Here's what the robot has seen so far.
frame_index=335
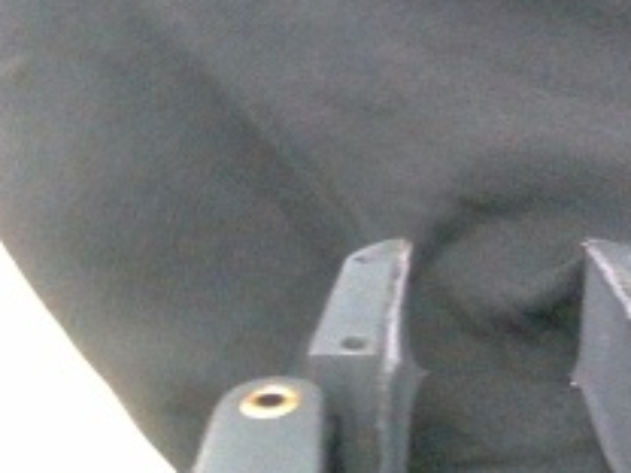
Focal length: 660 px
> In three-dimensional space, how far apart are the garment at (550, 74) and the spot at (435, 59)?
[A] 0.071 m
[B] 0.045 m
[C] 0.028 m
C
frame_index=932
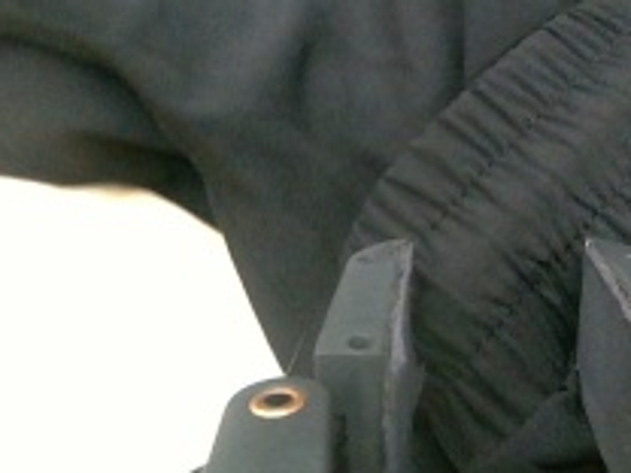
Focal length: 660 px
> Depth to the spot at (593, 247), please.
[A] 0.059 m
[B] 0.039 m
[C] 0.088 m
C
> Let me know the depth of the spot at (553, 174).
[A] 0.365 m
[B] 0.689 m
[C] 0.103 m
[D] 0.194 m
C
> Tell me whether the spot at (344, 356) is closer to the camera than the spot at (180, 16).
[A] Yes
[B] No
A
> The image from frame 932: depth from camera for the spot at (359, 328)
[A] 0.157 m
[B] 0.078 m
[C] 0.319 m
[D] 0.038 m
B
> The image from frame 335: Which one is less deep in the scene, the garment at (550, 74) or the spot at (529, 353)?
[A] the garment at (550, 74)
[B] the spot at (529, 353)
B
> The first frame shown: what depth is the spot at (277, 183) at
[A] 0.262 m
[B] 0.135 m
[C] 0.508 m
B
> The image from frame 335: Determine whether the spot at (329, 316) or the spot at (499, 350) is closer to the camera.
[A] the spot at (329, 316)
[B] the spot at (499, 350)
A
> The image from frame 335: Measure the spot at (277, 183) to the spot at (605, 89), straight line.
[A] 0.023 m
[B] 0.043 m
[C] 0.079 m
C
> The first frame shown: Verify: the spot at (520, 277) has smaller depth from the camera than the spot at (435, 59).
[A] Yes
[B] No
A
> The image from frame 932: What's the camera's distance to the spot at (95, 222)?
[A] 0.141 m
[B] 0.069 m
A
